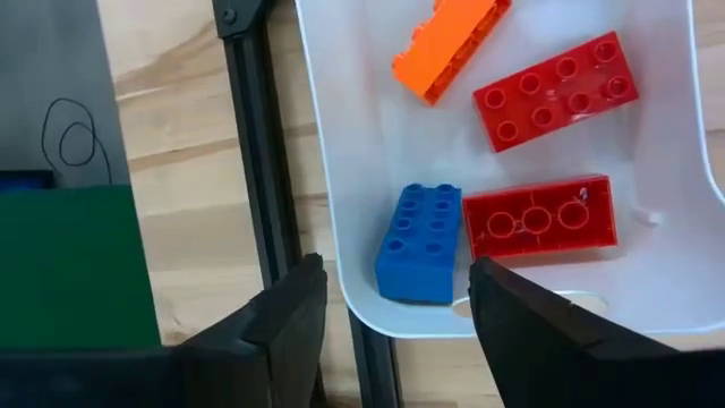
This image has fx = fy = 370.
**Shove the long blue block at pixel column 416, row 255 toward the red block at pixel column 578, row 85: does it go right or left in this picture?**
right

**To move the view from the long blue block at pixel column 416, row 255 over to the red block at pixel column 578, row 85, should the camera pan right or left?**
right

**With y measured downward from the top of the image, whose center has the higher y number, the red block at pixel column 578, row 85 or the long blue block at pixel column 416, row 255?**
the long blue block

